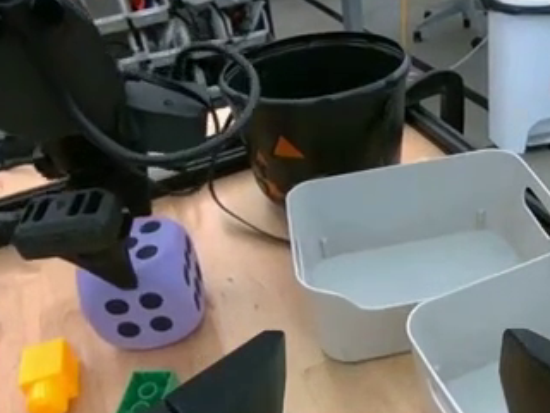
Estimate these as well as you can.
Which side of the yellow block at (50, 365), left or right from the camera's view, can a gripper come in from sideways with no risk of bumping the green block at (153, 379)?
left
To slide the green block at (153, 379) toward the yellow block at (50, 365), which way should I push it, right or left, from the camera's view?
left
